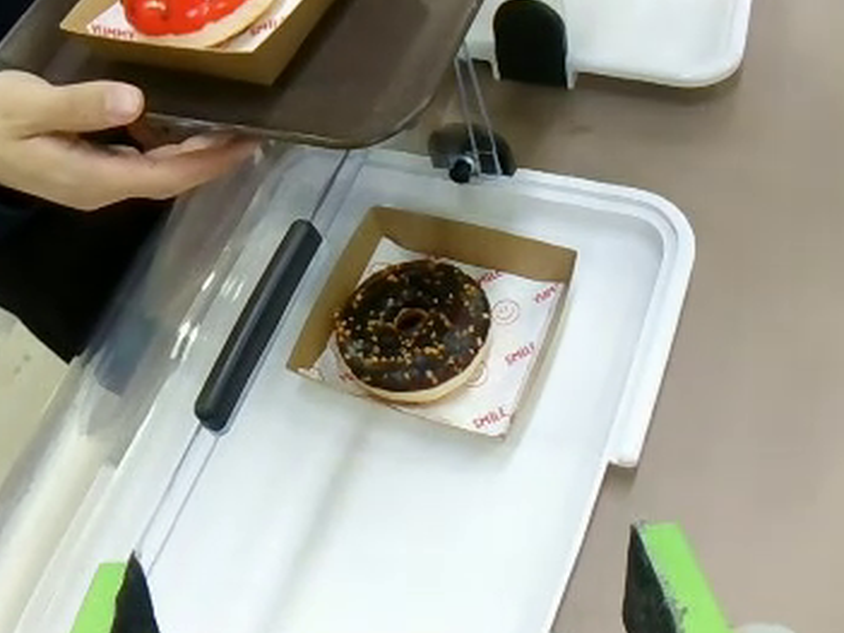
> Quick check: width of the chocolate donut, in cm? Number only.
9.2
